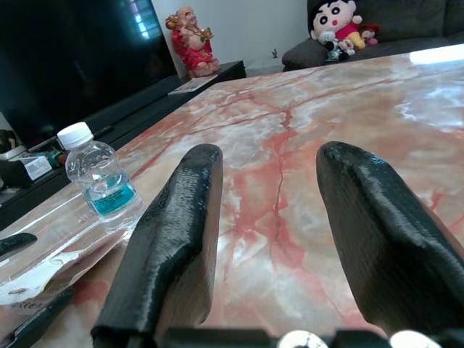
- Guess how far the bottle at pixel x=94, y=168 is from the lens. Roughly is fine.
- Roughly 31 cm.
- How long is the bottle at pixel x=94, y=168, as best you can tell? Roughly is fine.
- Roughly 13 cm.
